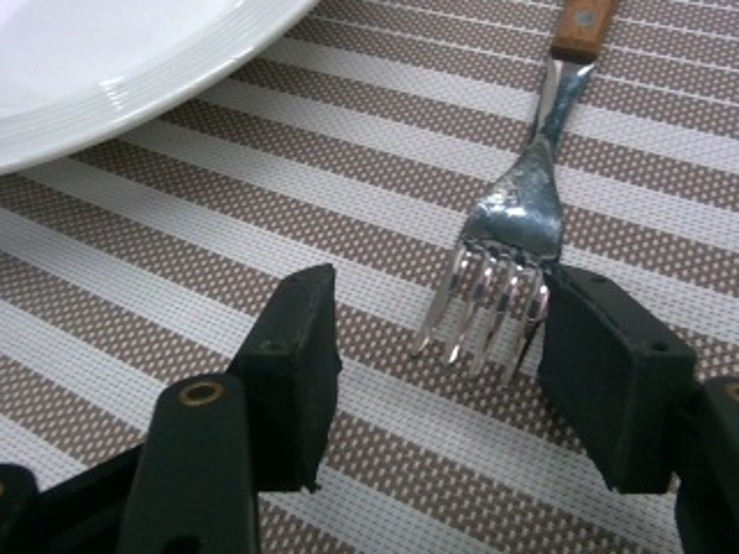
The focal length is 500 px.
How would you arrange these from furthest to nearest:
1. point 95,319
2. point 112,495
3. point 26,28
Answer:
point 26,28 → point 95,319 → point 112,495

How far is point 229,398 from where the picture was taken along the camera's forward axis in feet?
0.214

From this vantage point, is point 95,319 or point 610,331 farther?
point 95,319

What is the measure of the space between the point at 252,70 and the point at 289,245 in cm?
6.9

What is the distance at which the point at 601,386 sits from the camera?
2.84 inches

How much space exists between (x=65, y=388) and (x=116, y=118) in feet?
0.214

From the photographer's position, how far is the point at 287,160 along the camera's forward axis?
14.5cm

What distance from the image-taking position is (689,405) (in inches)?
2.54

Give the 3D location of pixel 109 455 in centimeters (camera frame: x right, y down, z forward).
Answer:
(-5.8, 4.0, 11.5)

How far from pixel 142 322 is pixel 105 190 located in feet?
0.157

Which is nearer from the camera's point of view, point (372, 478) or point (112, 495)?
point (112, 495)

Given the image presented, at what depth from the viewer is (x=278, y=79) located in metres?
0.161

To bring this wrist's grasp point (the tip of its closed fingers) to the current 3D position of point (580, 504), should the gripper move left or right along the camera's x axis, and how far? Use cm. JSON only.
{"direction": "right", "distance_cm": 2.5}

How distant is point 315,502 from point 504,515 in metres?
0.038

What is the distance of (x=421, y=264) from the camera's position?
0.402 feet

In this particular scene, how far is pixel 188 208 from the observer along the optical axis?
0.143 m

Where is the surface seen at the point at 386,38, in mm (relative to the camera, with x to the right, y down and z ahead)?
(6, -77, 161)

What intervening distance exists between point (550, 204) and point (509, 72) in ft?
0.172

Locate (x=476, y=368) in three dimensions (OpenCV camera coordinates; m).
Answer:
(0.024, 0.020, 0.108)

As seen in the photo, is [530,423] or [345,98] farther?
[345,98]

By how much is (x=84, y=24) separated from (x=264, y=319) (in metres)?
0.162

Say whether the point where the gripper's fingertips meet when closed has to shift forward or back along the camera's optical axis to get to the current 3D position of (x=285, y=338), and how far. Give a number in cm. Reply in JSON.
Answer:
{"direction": "back", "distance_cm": 3.9}

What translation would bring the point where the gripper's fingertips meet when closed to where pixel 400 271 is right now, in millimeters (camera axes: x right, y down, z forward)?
(-8, -8, 11)

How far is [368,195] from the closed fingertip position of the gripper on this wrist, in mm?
40

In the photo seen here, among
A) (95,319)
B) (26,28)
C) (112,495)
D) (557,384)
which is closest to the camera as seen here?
(112,495)

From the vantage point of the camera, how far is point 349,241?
0.129 metres

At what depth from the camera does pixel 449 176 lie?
0.133 m
